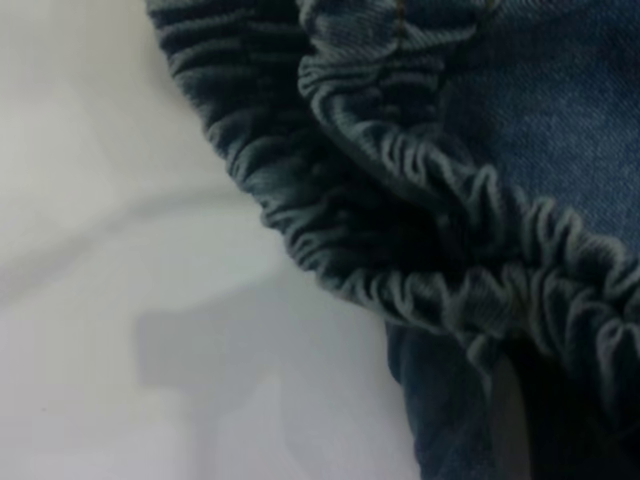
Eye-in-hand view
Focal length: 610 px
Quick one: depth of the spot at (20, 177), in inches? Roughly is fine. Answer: 6 in
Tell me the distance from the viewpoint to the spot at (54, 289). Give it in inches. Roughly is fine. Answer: 6 in
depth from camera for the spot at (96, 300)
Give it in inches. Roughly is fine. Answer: 6 in
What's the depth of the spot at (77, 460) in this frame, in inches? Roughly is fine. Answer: 6 in
